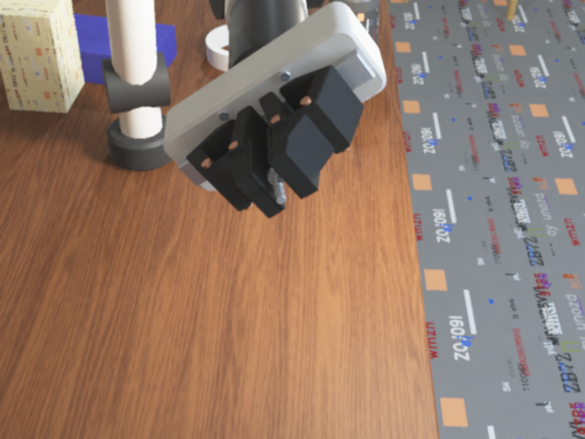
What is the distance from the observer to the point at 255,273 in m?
0.814

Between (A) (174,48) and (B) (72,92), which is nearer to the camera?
(B) (72,92)

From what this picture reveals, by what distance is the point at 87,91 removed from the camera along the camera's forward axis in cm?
107.2

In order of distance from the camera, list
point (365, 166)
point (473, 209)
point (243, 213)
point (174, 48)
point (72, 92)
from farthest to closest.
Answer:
1. point (473, 209)
2. point (174, 48)
3. point (72, 92)
4. point (365, 166)
5. point (243, 213)

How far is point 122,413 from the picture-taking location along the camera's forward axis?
683 mm

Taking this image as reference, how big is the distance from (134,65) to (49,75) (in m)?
0.187

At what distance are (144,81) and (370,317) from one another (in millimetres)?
340

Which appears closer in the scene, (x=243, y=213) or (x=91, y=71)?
(x=243, y=213)

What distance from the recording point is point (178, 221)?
34.36 inches

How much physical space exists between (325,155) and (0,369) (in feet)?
1.528

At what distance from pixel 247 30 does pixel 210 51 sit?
715mm

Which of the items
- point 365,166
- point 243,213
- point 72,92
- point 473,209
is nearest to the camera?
point 243,213

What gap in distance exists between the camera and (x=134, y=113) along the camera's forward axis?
909mm

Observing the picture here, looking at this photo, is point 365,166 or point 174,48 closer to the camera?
point 365,166

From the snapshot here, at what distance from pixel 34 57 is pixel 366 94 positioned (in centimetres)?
69.8

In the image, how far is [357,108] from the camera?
0.370 metres

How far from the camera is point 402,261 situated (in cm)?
83.0

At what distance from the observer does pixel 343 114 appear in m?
0.361

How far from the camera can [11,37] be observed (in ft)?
3.194

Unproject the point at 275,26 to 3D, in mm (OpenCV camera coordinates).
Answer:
(-8, -94, 416)

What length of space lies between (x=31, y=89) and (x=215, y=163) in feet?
2.337

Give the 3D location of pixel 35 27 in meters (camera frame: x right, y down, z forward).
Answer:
(-0.289, -0.215, 0.962)

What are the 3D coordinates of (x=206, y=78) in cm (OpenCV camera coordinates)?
(-11.1, -18.1, 110.1)
